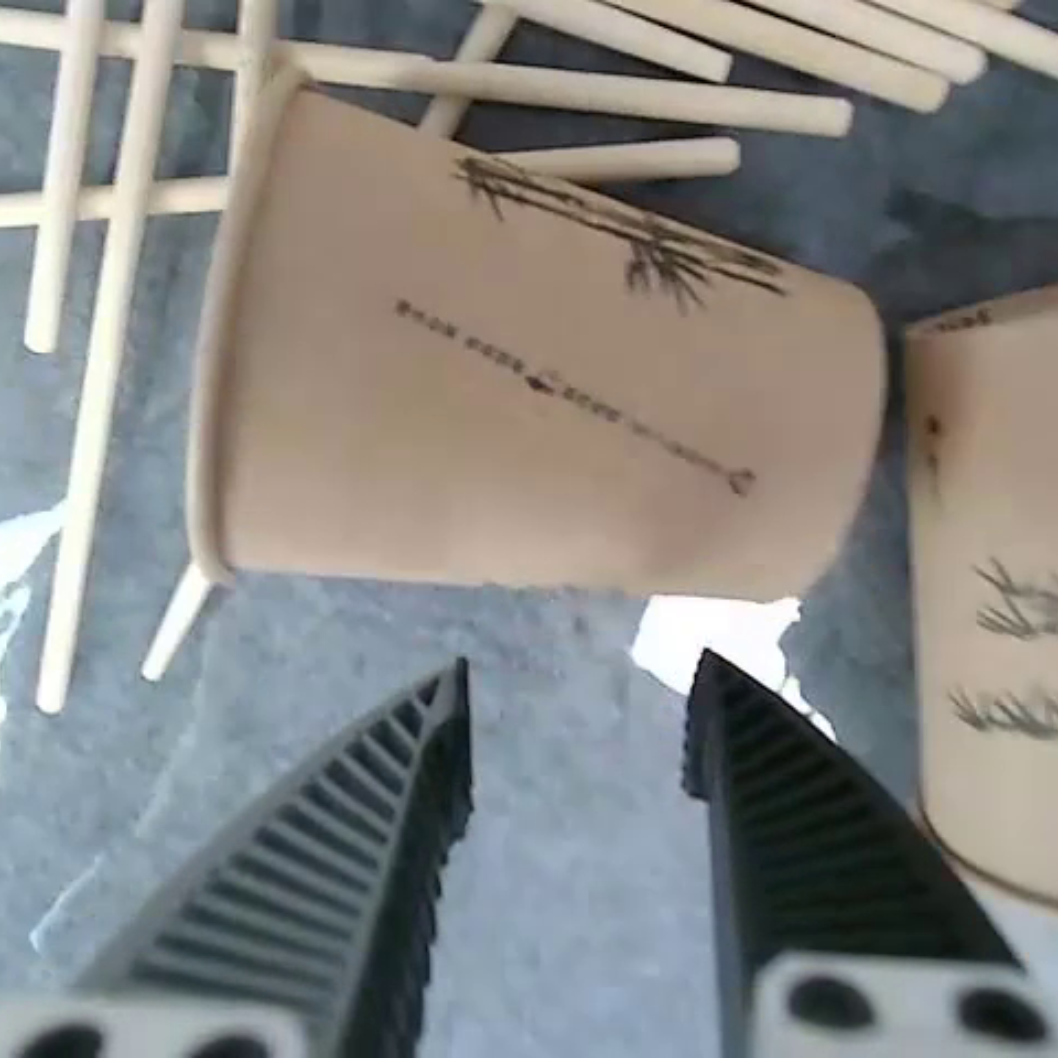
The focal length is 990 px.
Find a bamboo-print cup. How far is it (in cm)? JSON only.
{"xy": [481, 373], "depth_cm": 13.1}
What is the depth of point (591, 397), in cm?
13.4
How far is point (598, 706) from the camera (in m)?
0.214
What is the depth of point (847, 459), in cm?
14.0
